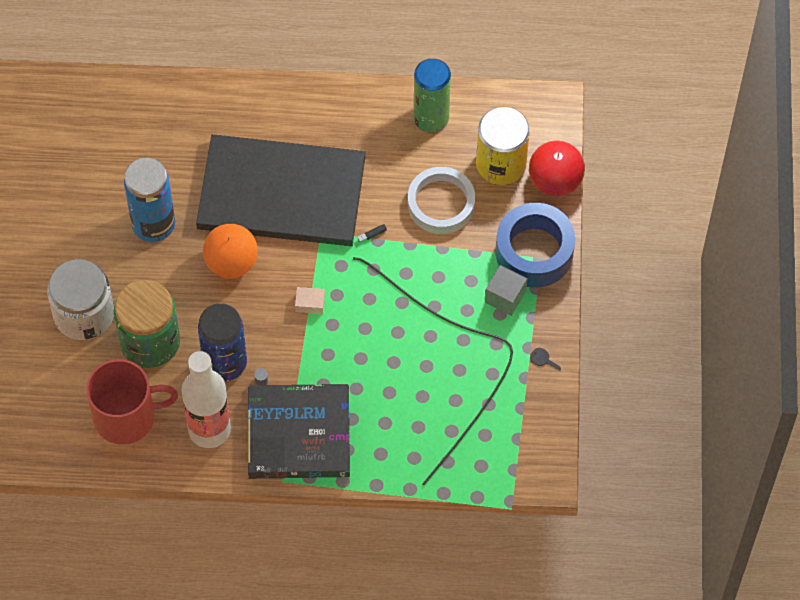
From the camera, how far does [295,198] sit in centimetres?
411.5

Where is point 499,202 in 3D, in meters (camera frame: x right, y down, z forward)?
(0.145, -0.142, 4.137)

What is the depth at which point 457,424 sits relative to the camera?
398.8cm

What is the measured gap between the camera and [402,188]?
414.7 centimetres

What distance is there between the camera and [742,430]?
4025 mm

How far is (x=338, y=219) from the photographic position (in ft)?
13.455

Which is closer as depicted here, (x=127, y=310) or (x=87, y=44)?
(x=127, y=310)

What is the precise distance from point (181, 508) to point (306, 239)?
672 millimetres

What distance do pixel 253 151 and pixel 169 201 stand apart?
18.0 cm

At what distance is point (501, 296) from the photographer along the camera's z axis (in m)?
4.024

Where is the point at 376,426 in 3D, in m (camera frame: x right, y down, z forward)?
(-0.033, 0.177, 3.986)

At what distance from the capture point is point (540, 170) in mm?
4088

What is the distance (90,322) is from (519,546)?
917 mm

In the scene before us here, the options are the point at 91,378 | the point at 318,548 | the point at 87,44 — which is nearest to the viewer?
the point at 91,378

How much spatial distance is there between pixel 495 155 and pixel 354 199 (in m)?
0.217

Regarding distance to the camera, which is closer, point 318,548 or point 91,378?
point 91,378

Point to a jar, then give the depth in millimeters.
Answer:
(146, 324), 3917 millimeters

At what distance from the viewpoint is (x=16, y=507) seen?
457.6 centimetres
